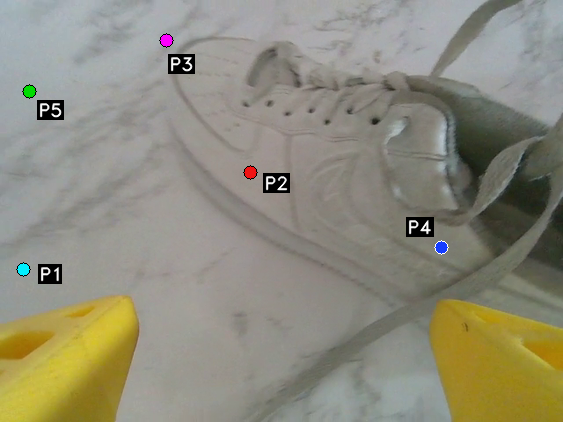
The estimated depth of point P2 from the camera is 18 cm.
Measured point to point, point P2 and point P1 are 17 cm apart.
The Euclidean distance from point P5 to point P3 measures 13 cm.
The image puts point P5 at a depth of 29 cm.
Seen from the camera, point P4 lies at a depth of 12 cm.
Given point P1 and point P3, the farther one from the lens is point P3.
